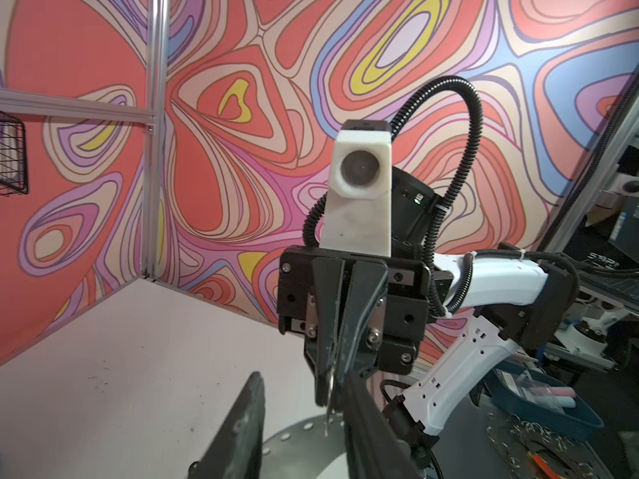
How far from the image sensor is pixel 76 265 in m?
0.610

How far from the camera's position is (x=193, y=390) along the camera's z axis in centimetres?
54.6

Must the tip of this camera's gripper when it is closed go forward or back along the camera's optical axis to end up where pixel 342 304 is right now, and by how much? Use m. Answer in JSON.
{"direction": "forward", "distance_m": 0.054}

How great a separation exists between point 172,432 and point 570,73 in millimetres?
984

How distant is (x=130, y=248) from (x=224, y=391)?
49.5cm

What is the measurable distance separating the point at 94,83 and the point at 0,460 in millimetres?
634

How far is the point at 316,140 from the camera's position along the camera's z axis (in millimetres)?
652

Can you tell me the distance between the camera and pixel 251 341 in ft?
2.304

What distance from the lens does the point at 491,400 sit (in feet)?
2.493

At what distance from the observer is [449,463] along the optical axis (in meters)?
0.572

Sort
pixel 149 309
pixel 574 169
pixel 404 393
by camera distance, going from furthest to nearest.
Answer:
pixel 149 309
pixel 574 169
pixel 404 393

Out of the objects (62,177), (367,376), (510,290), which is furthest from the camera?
(62,177)

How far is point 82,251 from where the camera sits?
24.13 inches

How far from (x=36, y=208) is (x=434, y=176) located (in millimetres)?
842

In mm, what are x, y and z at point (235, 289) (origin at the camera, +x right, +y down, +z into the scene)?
(-268, 150, 837)

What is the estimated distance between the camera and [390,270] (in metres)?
0.194

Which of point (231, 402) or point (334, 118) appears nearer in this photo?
point (231, 402)

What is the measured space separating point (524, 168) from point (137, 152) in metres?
0.943

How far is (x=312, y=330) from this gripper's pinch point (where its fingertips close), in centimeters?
8.7

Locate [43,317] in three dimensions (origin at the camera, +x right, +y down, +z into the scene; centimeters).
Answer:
(-61.7, 16.3, 56.1)

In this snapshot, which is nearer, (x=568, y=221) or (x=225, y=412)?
(x=225, y=412)

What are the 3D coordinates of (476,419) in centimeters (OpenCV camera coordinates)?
(38.3, 41.5, 69.1)

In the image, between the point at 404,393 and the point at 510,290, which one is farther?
the point at 404,393

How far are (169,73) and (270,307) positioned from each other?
670 millimetres

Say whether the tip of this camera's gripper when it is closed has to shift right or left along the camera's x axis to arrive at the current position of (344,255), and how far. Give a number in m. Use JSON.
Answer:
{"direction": "right", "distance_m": 0.022}

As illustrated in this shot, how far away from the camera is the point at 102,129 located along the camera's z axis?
1.894 ft

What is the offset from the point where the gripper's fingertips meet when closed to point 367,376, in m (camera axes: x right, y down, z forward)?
(0.035, 0.031, 0.075)
